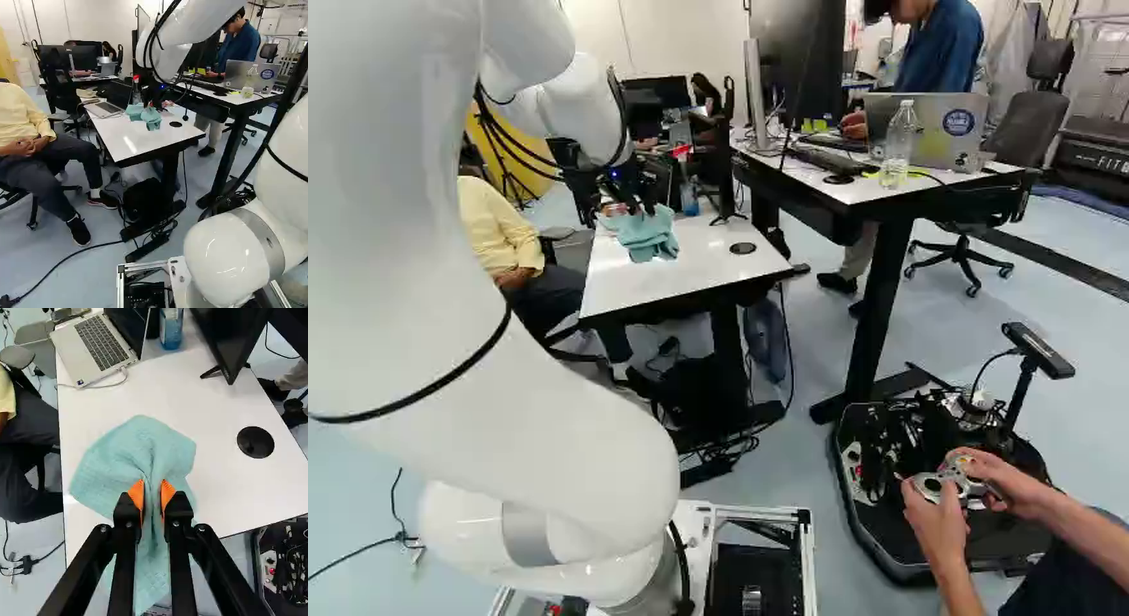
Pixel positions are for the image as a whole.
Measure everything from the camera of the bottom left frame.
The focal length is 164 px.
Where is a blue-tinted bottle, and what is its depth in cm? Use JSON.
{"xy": [171, 318], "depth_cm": 46.5}
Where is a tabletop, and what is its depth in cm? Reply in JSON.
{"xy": [220, 500], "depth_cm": 36.5}
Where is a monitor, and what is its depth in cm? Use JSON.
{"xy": [233, 322], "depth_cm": 35.9}
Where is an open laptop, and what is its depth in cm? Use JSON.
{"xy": [92, 343], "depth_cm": 56.8}
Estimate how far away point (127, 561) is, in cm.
10.0
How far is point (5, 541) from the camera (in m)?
1.12
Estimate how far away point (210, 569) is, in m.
0.10
